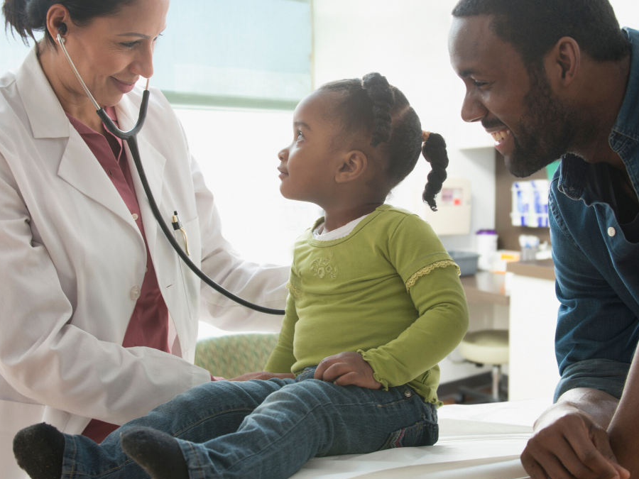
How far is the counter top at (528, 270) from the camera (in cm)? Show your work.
Opposite edges: (507, 271), (553, 267)
True span ≈ 22.7 cm
Span in pixels = √((553 − 507)² + (271 − 267)²) = 46 px
Focal length ≈ 540 px
Distance = focal length × true span / span in pixels = 540 × 22.7 / 46 = 266.5 cm
